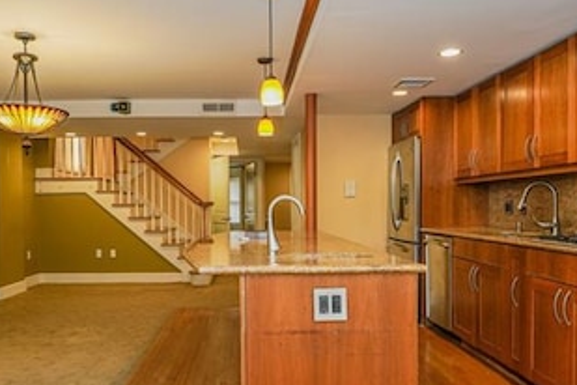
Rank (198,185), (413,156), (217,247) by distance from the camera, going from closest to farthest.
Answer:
(217,247)
(413,156)
(198,185)

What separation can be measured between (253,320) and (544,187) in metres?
3.04

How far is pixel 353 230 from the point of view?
572cm

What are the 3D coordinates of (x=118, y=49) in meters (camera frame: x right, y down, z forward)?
(-1.28, -1.05, 3.83)

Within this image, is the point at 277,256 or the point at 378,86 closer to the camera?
the point at 277,256

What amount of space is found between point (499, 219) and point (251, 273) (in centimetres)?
339

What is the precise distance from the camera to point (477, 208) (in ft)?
16.3

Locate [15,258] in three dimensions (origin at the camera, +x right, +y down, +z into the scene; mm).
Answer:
(-3662, 894, 6659)

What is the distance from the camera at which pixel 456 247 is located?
164 inches

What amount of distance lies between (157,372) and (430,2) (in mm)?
2803

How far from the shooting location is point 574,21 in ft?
10.4

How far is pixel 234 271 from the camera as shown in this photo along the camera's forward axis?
1895mm

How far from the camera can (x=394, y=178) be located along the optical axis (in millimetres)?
5356

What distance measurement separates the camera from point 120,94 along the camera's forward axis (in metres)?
5.36

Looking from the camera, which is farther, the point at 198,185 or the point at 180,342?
the point at 198,185

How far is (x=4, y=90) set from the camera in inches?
199

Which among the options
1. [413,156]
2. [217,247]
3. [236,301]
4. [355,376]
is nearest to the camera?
[355,376]

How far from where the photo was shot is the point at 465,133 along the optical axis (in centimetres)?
472

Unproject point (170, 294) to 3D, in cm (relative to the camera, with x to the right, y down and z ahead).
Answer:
(-158, 136, 673)

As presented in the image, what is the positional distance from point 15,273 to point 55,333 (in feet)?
8.37

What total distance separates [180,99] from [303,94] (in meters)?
1.58

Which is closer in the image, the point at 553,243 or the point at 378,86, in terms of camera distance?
the point at 553,243

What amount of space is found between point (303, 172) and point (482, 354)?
2.72m
